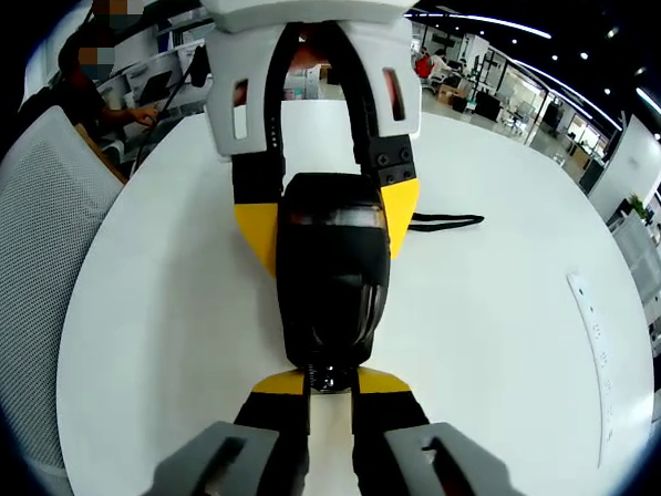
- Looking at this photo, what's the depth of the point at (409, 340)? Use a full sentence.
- The z-distance from the camera to the point at (409, 340) is 0.135 m.
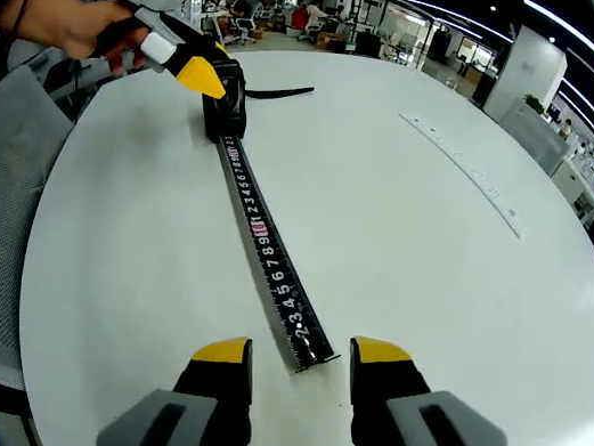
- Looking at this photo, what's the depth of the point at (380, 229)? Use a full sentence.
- The z-distance from the camera to the point at (380, 229) is 0.204 m.
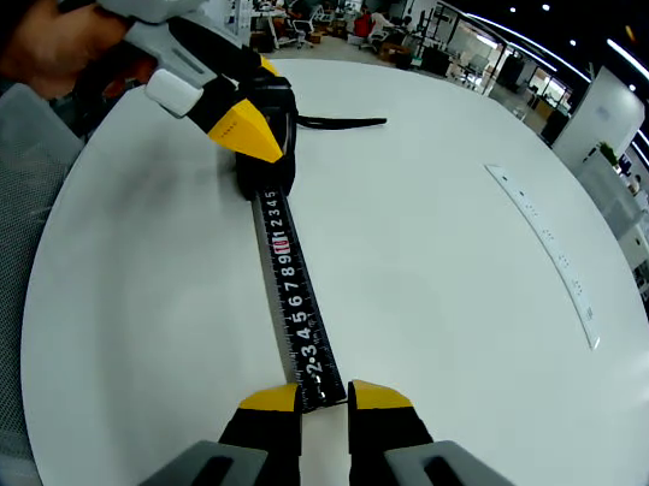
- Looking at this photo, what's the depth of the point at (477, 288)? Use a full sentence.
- The z-distance from the camera to the point at (477, 288) is 0.180 m.
